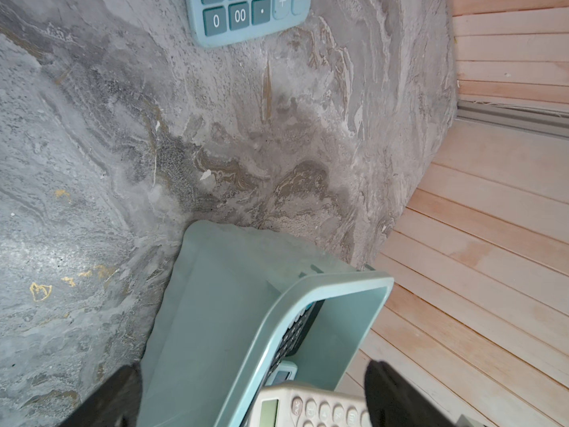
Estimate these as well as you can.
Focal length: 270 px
Can you tell how much farther the camera is from the surface at x=566, y=294 than from the surface at x=275, y=46?

About 36.0 cm

Which object lies further away from the lens, the surface at x=351, y=326 or the surface at x=124, y=86?

The surface at x=351, y=326

What's the range from the camera to the surface at x=331, y=76?

About 31.9 cm

Tell me the distance from the viewpoint to the surface at x=159, y=126.

About 19.7 cm

